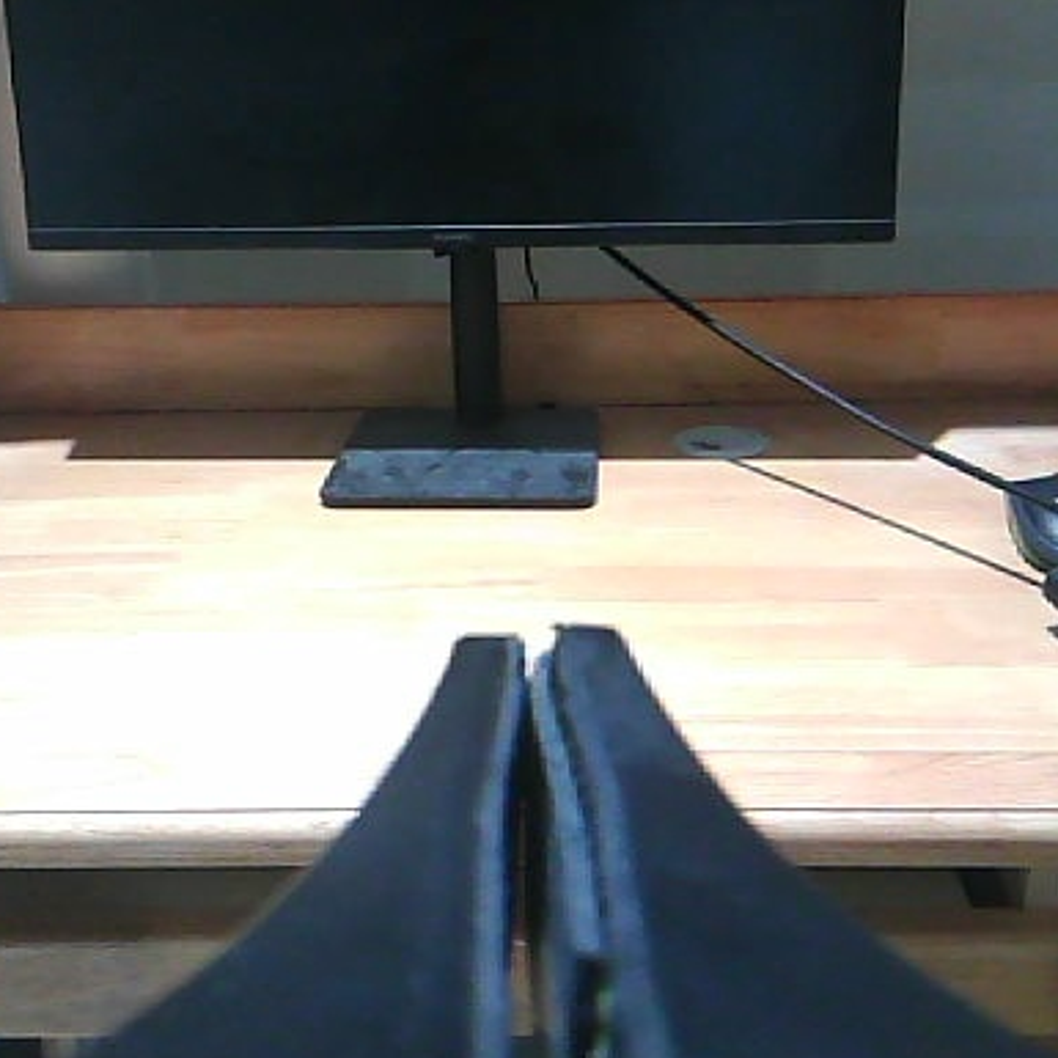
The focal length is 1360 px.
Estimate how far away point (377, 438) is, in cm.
94.3
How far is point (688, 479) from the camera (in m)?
0.876
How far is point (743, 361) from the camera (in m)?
1.018
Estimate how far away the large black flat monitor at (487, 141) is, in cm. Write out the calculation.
Actual size ≈ 52.1 cm
Edges: (20, 141), (897, 141)
Apparent size = 897 - 20 = 877 px
Depth = focal length · actual size / apparent size = 1360 · 52.1 / 877 = 80.8 cm
